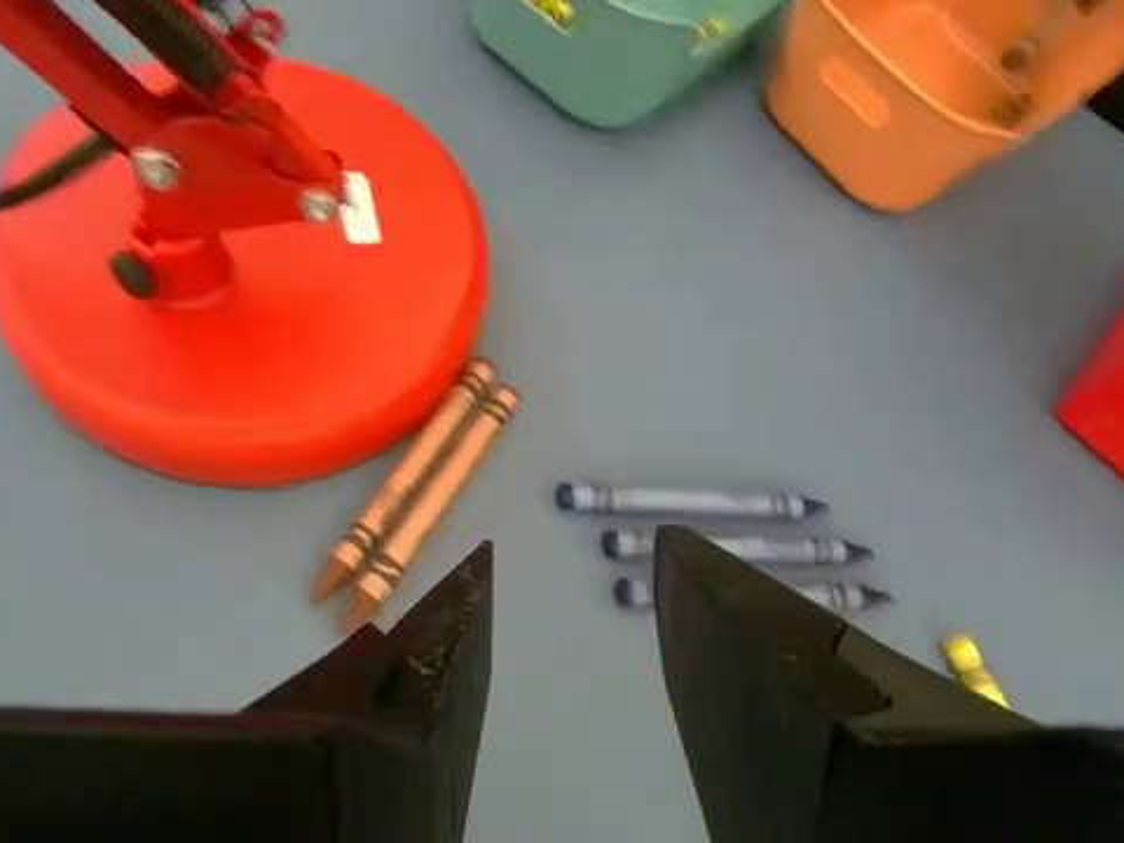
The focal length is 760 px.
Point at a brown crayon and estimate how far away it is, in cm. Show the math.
Position in the image: (366, 530)
Opposite edges: (316, 600), (489, 361)
Size in pixels = sqrt((489 - 316)^2 + (600 - 361)^2) = 295 px
Actual size: about 9.0 cm
Depth = focal length * actual size / size in pixels = 760 * 9.0 / 295 = 23.2 cm
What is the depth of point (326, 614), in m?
0.209
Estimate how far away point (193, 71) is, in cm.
14.2
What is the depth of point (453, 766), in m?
0.072
